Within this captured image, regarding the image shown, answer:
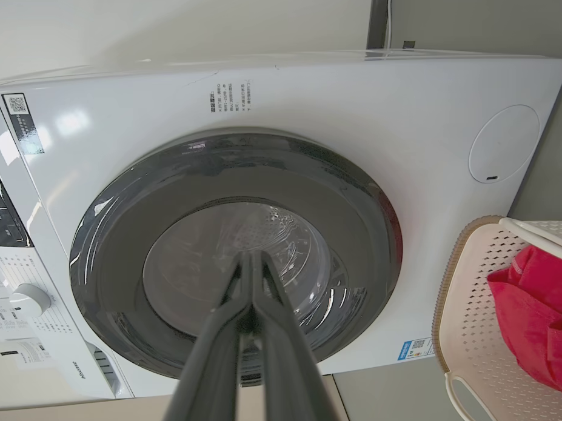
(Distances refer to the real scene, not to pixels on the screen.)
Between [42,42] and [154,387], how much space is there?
0.90m

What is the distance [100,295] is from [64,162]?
0.639 feet

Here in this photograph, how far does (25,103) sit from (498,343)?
2.555ft

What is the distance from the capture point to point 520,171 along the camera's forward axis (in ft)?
1.66

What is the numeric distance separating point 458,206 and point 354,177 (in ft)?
0.72

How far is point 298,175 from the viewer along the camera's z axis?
0.38 meters

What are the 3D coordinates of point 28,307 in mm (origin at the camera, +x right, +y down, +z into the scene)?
(-419, 160, 439)

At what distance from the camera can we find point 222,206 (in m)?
0.44

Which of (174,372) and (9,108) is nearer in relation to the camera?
(9,108)

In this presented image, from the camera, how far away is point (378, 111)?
1.361ft

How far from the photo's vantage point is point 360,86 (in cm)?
39.8

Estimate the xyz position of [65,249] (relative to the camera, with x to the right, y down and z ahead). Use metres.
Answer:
(-0.324, 0.057, 0.412)

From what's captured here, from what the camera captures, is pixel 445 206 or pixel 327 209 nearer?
pixel 327 209

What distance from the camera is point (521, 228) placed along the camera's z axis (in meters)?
0.38

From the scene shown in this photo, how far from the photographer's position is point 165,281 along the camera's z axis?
47.1cm

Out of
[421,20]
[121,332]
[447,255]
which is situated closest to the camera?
[121,332]

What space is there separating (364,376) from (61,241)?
1261 millimetres

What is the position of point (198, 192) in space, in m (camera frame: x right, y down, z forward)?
(-0.104, -0.023, 0.370)

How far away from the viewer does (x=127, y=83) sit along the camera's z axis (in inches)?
13.40

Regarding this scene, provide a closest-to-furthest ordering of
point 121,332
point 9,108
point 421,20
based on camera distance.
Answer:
point 9,108 → point 121,332 → point 421,20

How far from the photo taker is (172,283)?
482 millimetres

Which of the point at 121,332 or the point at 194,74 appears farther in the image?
the point at 121,332

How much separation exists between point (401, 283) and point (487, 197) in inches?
7.62
